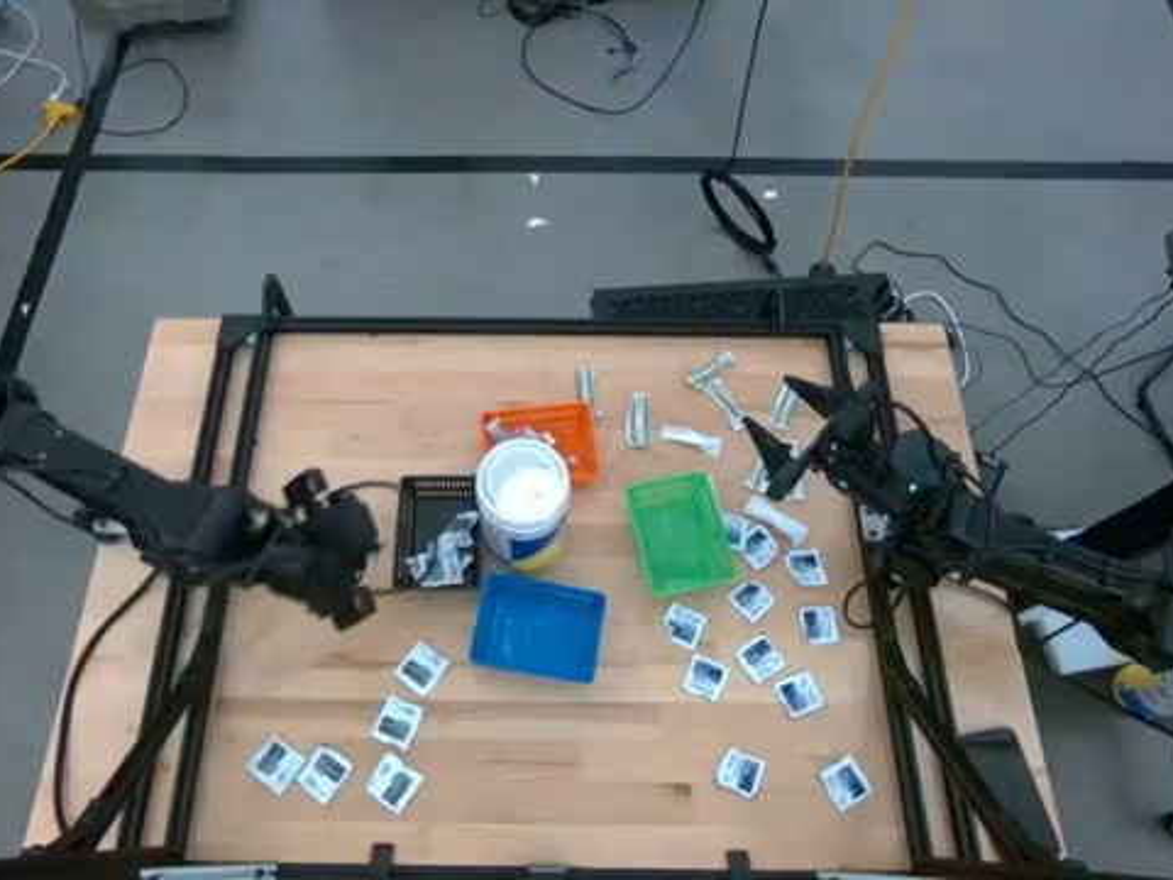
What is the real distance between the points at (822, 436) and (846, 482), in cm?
6.0
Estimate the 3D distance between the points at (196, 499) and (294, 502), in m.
0.172
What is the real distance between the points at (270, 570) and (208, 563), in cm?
5.5
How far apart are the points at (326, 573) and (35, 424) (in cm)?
28.6
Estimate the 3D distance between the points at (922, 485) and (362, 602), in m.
0.603
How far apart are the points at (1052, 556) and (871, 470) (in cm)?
20.1
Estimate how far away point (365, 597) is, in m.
0.840
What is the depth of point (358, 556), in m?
0.875
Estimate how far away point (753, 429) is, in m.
0.936
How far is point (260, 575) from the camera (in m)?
0.736
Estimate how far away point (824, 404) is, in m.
0.957
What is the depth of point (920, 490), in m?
0.820
